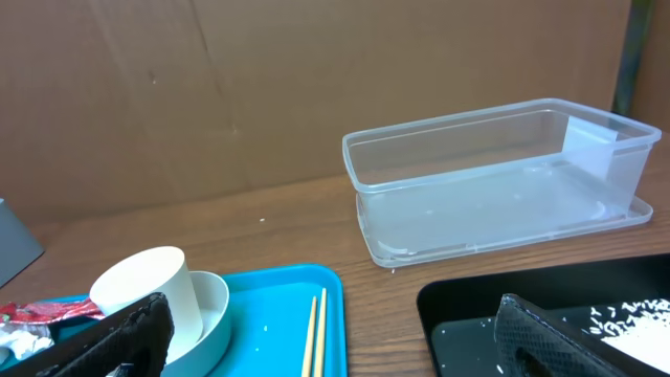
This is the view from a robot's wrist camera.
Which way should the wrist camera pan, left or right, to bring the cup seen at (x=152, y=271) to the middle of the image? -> Left.
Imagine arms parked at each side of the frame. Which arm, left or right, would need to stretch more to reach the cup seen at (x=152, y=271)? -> Right.
